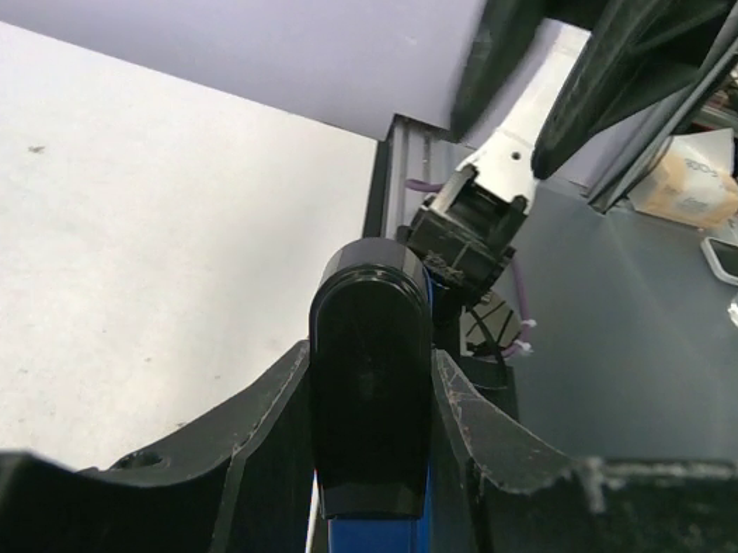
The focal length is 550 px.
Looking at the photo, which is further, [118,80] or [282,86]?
[282,86]

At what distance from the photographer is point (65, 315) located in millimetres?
428

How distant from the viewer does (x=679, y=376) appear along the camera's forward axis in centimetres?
57.8

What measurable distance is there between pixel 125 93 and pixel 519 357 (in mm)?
505

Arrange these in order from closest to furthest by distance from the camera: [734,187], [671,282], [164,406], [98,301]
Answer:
[164,406] → [98,301] → [671,282] → [734,187]

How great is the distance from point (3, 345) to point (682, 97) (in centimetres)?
70.1

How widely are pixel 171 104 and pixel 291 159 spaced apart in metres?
0.146

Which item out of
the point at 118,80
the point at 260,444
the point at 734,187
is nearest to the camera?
the point at 260,444

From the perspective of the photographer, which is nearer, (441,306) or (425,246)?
(425,246)

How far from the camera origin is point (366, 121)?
2.406 ft

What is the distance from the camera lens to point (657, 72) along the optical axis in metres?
0.174

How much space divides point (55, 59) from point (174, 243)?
0.963ft

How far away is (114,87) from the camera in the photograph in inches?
24.32

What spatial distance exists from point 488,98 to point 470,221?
0.855 feet

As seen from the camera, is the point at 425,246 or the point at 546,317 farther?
the point at 546,317

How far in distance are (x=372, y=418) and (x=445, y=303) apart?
1.312 ft

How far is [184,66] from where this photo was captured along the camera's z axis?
691mm

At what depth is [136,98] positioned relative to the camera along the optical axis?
0.616m

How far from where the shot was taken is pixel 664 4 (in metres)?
0.143

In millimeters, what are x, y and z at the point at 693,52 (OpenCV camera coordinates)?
(105, -72, 175)

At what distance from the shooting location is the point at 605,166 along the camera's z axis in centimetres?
72.1

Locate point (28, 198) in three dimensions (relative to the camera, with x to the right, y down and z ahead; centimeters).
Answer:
(-29.5, -6.7, 48.9)

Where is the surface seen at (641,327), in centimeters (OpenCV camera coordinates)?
(31.1, 5.8, 61.2)
